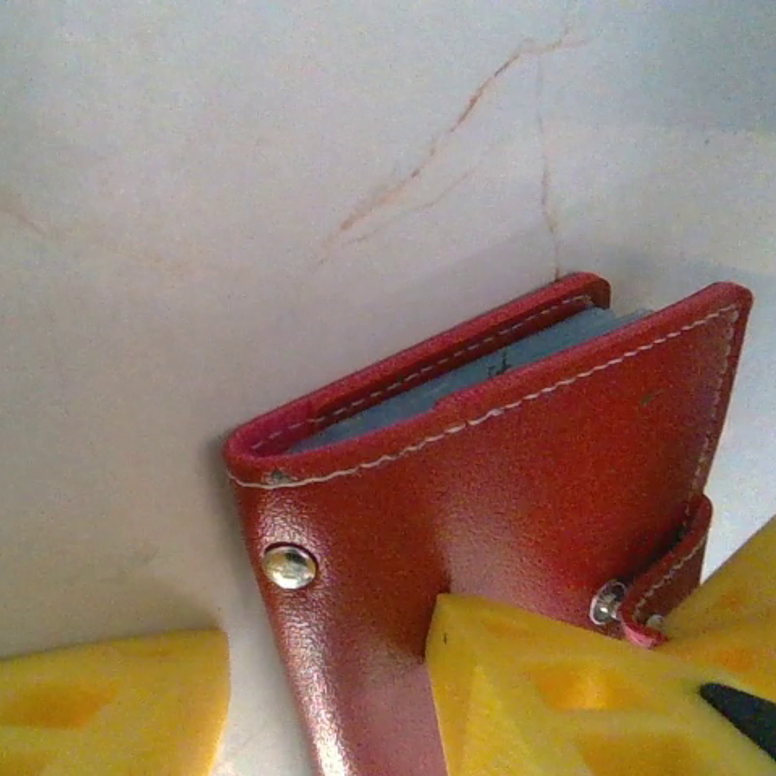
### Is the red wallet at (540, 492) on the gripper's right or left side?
right

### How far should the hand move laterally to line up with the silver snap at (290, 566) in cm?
left: 0.3 centimetres

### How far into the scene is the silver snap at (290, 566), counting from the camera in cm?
7.2 centimetres

